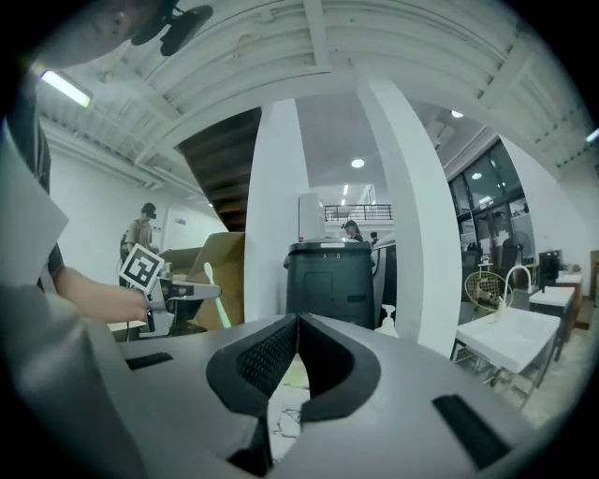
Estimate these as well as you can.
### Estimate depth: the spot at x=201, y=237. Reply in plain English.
Along the camera's viewing axis, the spot at x=201, y=237 is 125.3 inches out.

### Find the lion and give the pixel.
The camera can't see the lion from here.

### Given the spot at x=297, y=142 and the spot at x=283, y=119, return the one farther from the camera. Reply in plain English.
Of the two, the spot at x=297, y=142 and the spot at x=283, y=119, the farther is the spot at x=297, y=142.

